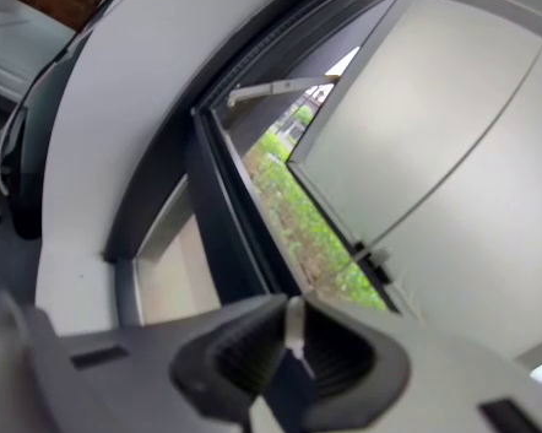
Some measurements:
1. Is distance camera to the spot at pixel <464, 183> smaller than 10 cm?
no
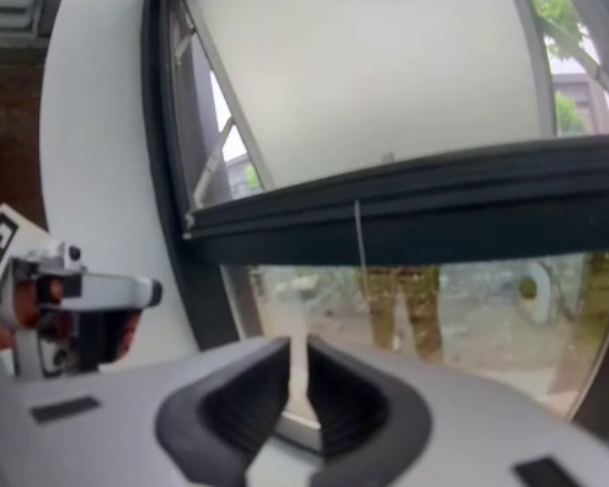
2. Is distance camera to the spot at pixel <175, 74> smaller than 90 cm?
yes
